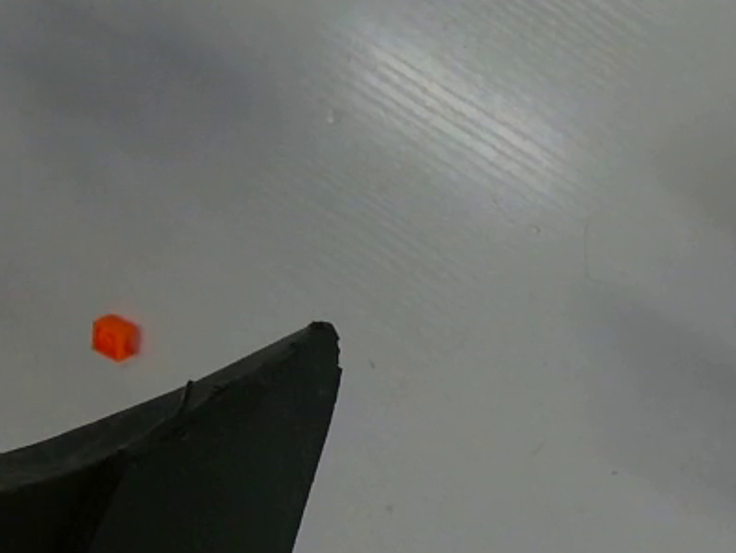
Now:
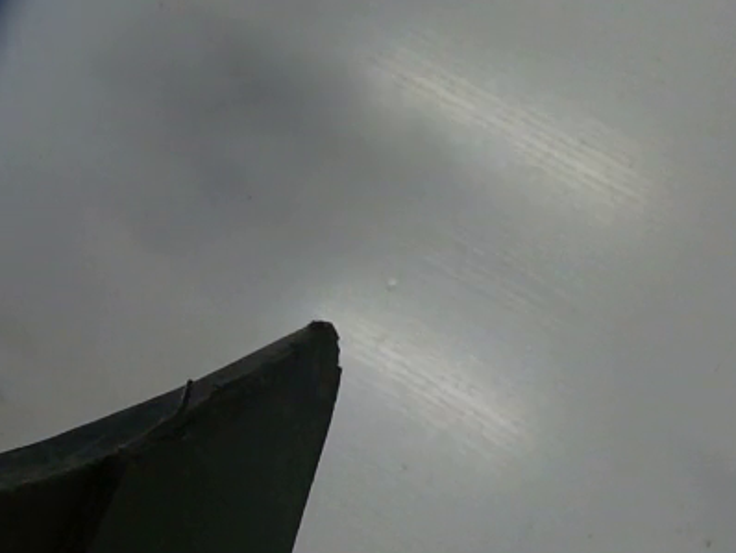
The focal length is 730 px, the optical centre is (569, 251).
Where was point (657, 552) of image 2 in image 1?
[701, 502]
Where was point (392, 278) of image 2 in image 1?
[333, 106]
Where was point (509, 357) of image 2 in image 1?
[506, 236]
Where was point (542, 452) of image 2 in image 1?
[552, 366]
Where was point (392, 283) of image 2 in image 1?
[334, 115]
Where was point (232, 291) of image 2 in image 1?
[117, 109]
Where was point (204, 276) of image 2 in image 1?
[76, 85]
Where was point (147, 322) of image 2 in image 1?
[18, 145]
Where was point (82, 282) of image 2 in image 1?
out of view
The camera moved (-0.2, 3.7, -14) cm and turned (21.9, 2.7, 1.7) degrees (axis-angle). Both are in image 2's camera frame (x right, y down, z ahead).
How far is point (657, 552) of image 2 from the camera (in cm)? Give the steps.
In image 1: (701, 502)
Lens distortion: small
With the camera's turn undone = (701, 502) rotated by (-21.9, -2.7, -1.7) degrees = (707, 873)
Disparity in y = 873 − 552 = 321 px
Pixels from centre = 873 − 251 = 622 px
Depth = (focal length × move down − pixels from centre × move ahead) ÷ disparity = (730 × 3.7 − 622 × (-14)) ÷ 321 = (2701 − (-8708)) ÷ 321 = 11409 ÷ 321 = 35.5 cm
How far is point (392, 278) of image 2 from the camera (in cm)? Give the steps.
In image 1: (333, 106)
Lens distortion: small
With the camera's turn undone = (333, 106) rotated by (-21.9, -2.7, -1.7) degrees = (294, 396)
Disparity in y = 396 − 278 = 118 px
Pixels from centre = 396 − 251 = 145 px
Depth = (focal length × move down − pixels from centre × move ahead) ÷ disparity = (730 × 3.7 − 145 × (-14)) ÷ 118 = (2701 − (-2030)) ÷ 118 = 4731 ÷ 118 = 40.1 cm
